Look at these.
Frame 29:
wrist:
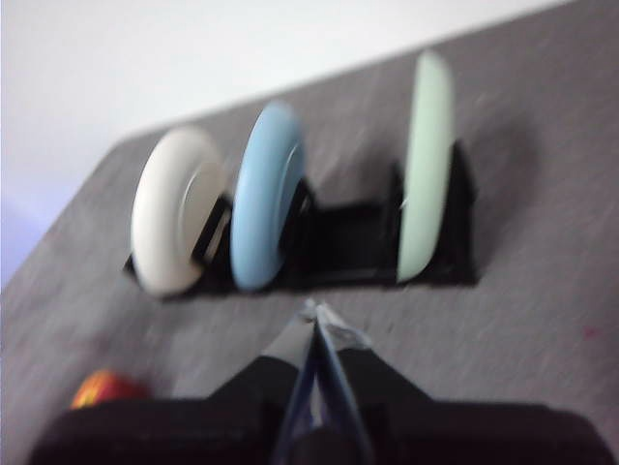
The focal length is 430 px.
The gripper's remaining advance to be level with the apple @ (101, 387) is 23.3 cm.
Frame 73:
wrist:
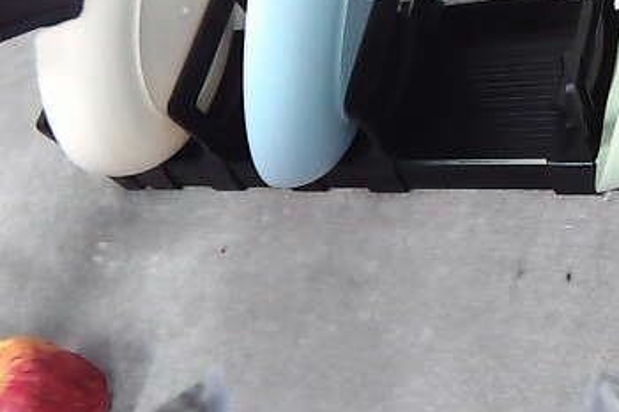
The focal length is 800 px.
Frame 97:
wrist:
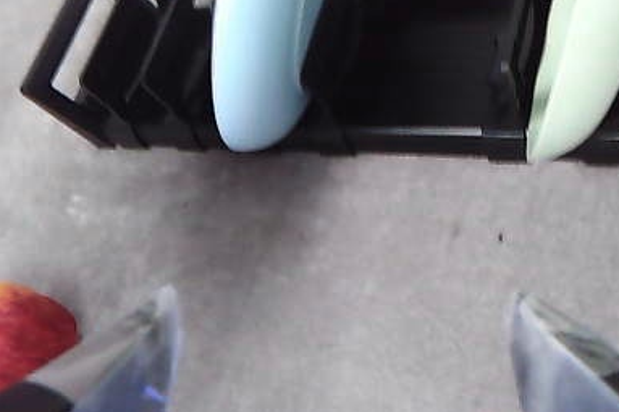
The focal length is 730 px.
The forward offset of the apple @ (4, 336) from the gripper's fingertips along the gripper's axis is 23.5 cm.
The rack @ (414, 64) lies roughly 32.7 cm from the fingertips.
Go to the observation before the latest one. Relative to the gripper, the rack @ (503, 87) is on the right.
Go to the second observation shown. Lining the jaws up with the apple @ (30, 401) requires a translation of 19.3 cm left and 15.2 cm down.
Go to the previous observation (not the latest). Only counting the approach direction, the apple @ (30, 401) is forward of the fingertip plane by 23.8 cm.
